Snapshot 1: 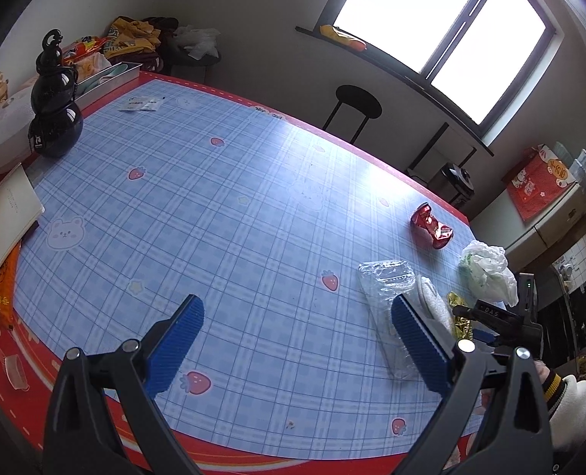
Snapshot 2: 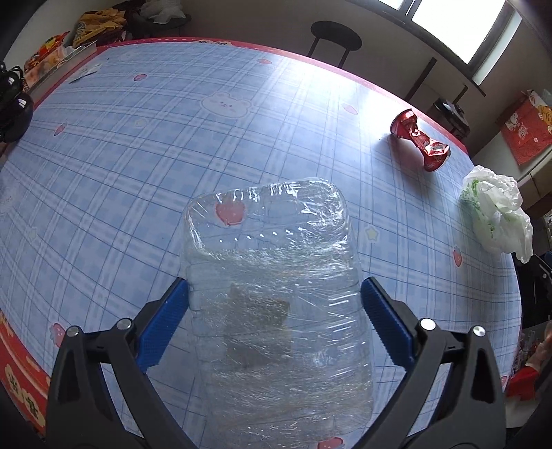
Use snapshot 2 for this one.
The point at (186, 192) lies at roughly 17.5 centimeters from the camera.
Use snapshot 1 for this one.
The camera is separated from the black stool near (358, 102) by 98.4 centimeters.
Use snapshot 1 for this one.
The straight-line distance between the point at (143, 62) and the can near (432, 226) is 102.6 centimeters.
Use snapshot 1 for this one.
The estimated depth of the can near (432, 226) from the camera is 43.6 centimeters.
